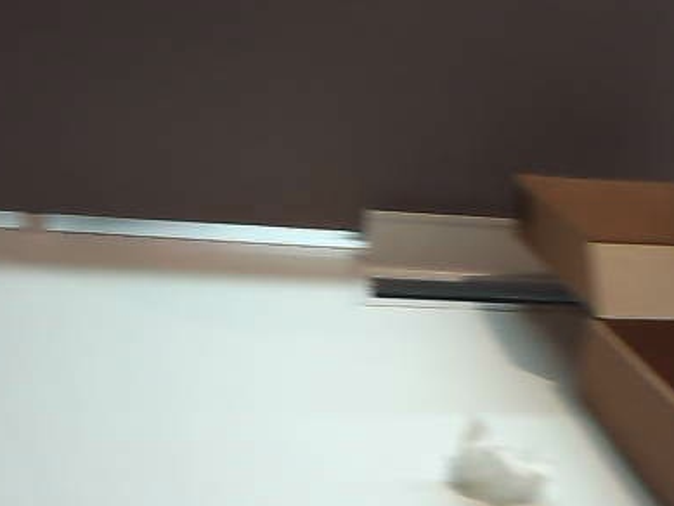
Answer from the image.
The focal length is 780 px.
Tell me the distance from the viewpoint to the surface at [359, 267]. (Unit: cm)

76.7 centimetres

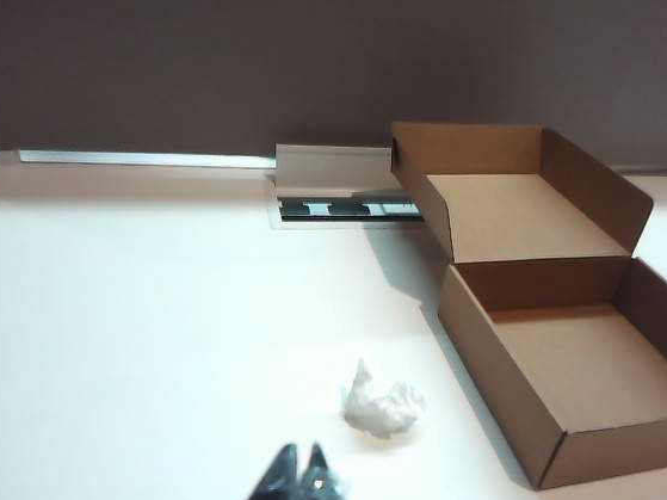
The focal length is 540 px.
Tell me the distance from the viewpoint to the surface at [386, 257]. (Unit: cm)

58.6 centimetres

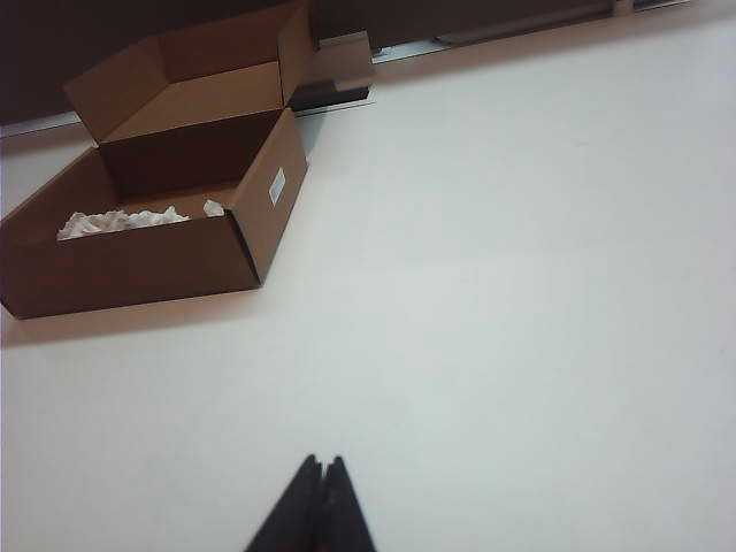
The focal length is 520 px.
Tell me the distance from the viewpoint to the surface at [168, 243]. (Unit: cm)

34.5 centimetres

